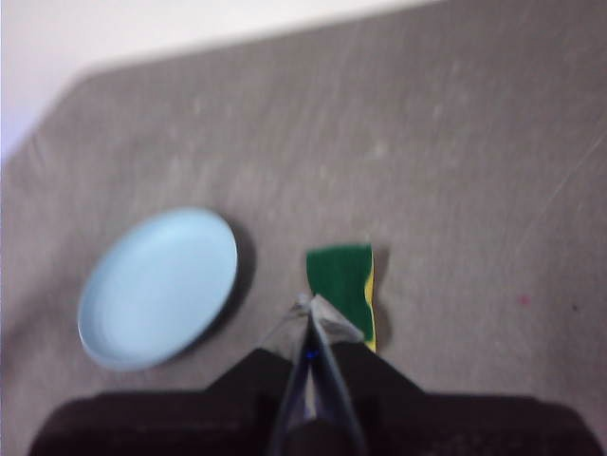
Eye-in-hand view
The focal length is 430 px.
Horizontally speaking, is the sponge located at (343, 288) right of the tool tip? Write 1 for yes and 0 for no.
1
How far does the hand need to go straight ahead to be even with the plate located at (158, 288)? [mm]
331 mm
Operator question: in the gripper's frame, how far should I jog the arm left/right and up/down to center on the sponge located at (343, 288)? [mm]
31 mm right, then 124 mm down
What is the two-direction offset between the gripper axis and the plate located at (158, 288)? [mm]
179 mm left, then 178 mm down
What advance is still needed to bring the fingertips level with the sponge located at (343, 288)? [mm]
233 mm
